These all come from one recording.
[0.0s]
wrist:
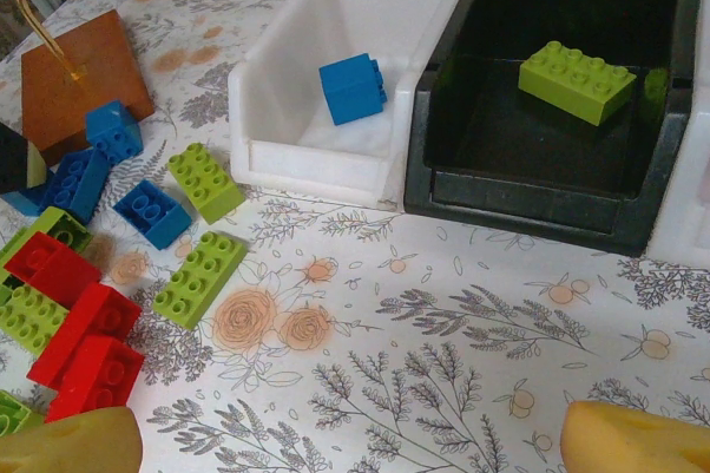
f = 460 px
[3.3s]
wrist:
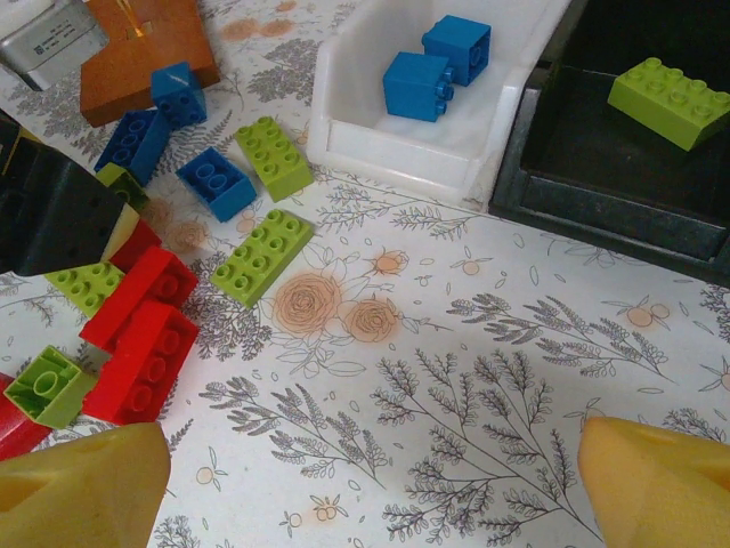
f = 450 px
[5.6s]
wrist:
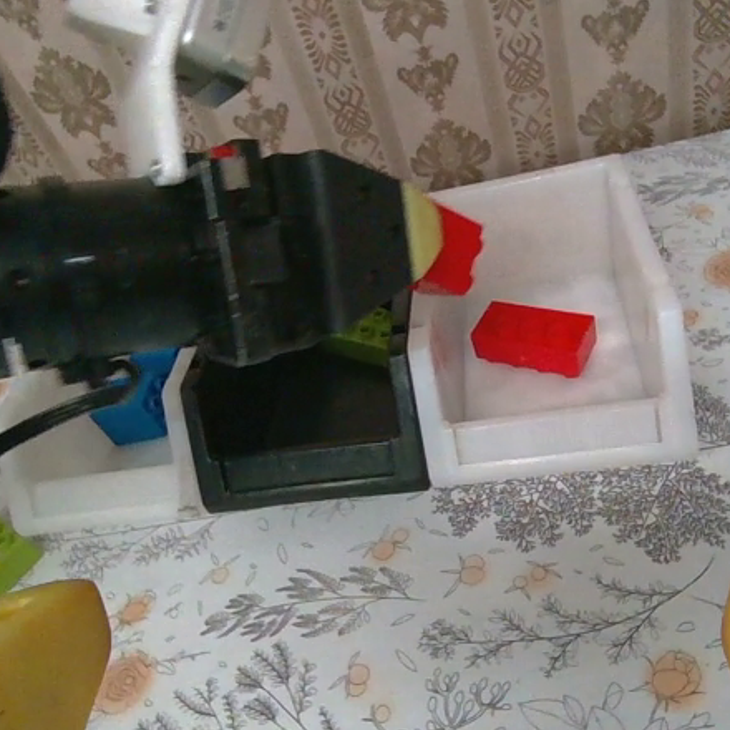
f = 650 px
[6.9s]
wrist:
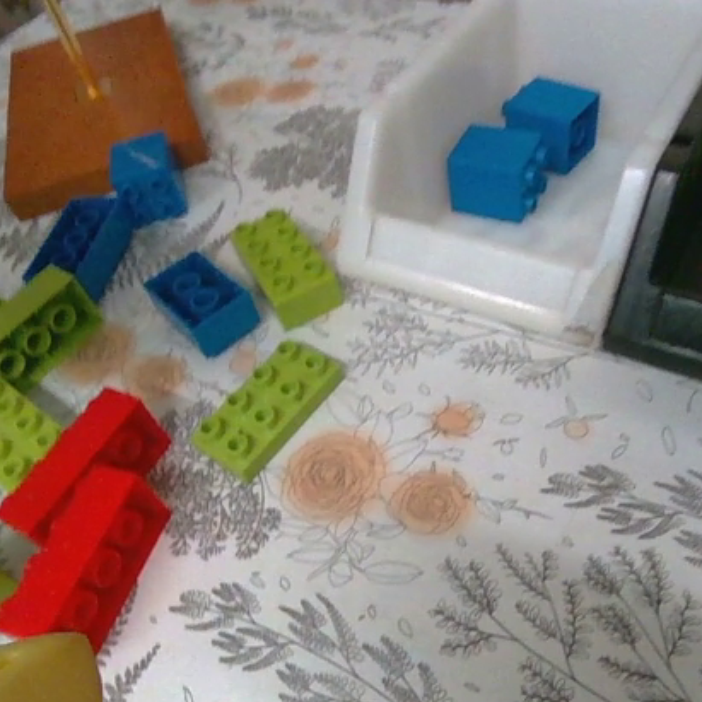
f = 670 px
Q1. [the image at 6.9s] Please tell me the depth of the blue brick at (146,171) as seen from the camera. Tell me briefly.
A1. 358 mm, roughly.

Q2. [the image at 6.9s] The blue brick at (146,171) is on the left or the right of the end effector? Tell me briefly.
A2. Should be left.

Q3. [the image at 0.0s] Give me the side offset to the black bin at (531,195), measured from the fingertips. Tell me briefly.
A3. 93 mm to the right.

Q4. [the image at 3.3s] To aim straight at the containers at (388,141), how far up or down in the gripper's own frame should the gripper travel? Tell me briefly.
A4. Target offset 31 mm up.

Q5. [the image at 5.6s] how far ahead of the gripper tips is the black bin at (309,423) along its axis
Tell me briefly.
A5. 276 mm from the fingertips.

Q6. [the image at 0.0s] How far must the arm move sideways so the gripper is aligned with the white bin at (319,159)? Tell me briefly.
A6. 15 mm to the left, more or less.

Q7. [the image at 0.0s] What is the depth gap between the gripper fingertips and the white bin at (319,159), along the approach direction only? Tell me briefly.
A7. Roughly 205 mm ahead of the tips.

